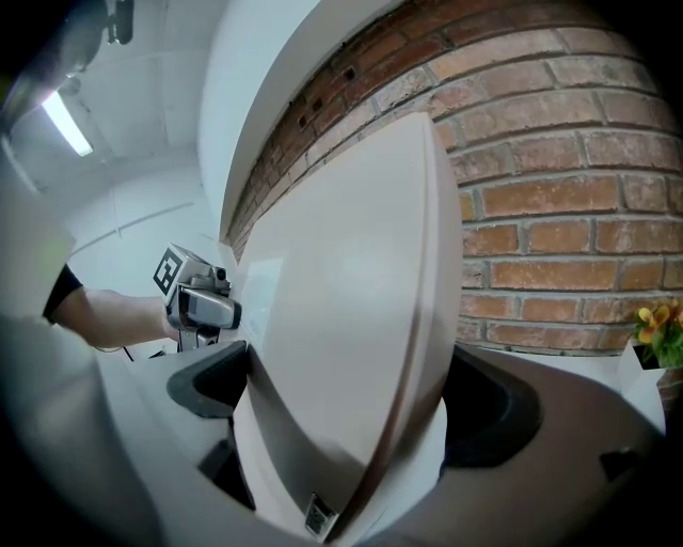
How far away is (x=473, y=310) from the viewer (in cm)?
24.7

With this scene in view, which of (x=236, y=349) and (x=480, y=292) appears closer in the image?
(x=236, y=349)

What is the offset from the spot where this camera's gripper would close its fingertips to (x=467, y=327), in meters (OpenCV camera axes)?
(0.256, 0.065, 0.156)

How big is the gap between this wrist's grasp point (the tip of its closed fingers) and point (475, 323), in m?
0.303

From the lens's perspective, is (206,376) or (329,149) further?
(329,149)

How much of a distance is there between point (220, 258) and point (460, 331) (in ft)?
8.909

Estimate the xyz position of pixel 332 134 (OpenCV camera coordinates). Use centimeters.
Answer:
(-2.3, -31.9, 32.1)

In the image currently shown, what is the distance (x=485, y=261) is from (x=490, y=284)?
4.3 cm

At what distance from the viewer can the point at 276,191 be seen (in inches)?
23.39

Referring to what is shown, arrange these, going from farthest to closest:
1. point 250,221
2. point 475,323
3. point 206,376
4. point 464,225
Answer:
point 250,221
point 475,323
point 464,225
point 206,376

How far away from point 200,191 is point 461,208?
301.2 cm

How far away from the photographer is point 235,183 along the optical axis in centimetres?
68.0

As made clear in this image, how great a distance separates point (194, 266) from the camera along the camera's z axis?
0.172m

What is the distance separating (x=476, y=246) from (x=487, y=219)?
4.5 cm

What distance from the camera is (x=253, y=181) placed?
0.722 m

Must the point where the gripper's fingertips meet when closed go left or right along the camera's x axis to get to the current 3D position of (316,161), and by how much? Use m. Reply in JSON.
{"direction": "left", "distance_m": 0.062}

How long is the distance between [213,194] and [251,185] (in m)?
0.683

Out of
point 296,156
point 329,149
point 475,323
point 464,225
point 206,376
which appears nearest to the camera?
point 206,376

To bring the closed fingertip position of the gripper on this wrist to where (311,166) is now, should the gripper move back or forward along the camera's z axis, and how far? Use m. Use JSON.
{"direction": "forward", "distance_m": 0.305}

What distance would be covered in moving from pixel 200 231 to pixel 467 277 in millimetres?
2860

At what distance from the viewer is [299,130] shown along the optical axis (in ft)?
1.260

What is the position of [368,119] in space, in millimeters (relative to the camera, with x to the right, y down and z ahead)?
(53, -295, 251)

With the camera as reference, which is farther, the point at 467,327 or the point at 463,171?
the point at 467,327

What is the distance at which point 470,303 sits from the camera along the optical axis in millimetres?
248

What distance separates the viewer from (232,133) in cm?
40.9

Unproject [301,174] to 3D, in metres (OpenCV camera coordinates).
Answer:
(-0.126, -0.290, 0.454)

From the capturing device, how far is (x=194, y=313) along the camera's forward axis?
0.435ft
